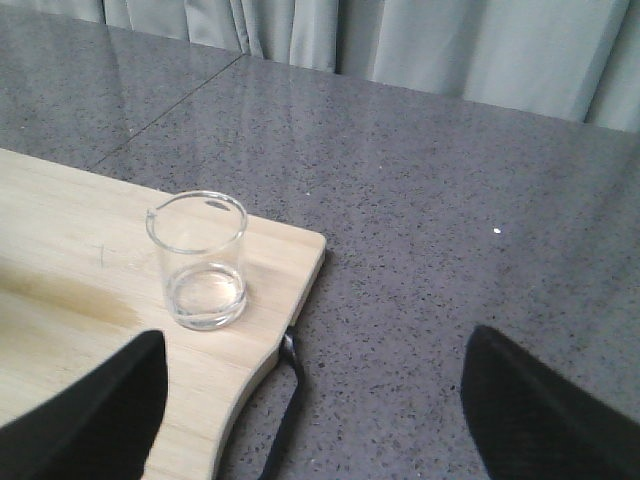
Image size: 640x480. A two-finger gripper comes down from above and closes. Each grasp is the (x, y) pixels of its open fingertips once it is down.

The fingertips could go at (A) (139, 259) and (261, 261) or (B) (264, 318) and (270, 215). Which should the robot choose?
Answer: A

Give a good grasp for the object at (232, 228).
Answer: [[130, 268], [266, 252]]

